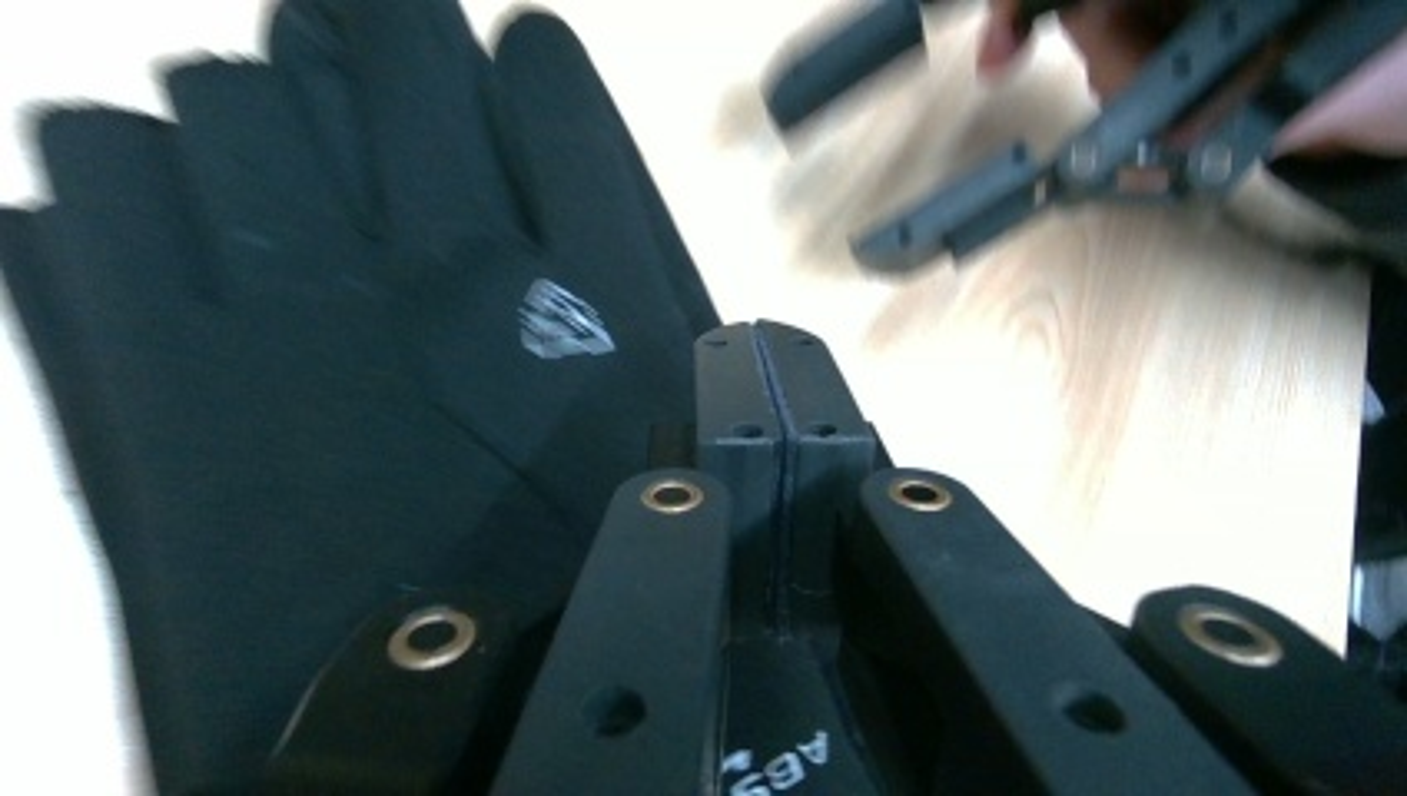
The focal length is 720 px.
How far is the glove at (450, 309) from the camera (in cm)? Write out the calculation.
Real size ≈ 12.3 cm
Edge pixels: (80, 482), (664, 210)
Apparent size = √((664 - 80)² + (482 - 210)²) = 644 px
Distance from the camera = focal length · real size / apparent size = 720 · 12.3 / 644 = 13.8 cm
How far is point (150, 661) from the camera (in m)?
0.107
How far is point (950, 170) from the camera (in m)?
0.222
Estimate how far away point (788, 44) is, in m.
0.219
